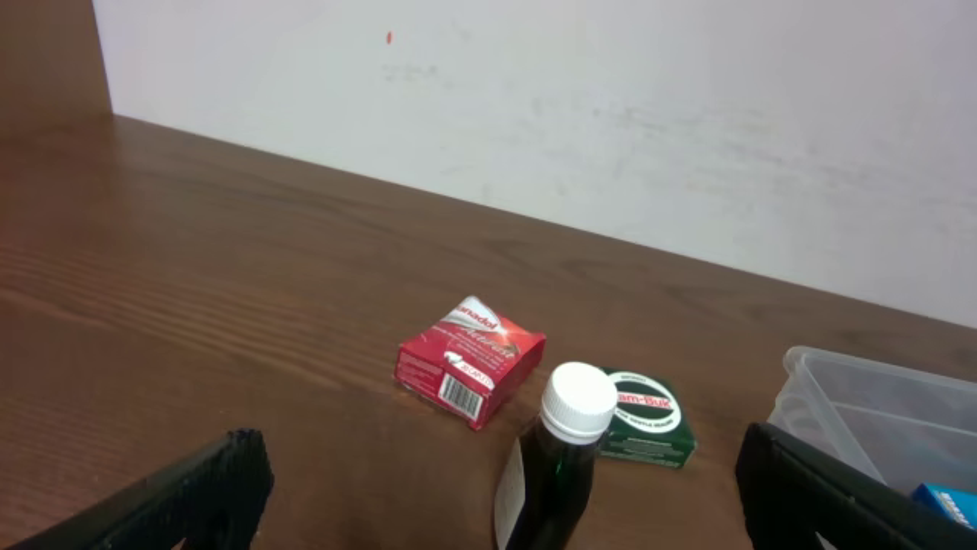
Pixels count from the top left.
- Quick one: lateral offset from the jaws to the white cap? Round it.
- Right 4 centimetres
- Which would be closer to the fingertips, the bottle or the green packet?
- The bottle
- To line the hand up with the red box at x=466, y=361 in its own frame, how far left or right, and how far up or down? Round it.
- Left 2 centimetres, down 12 centimetres
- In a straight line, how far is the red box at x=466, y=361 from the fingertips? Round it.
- Roughly 22 centimetres
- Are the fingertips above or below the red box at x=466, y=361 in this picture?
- Below
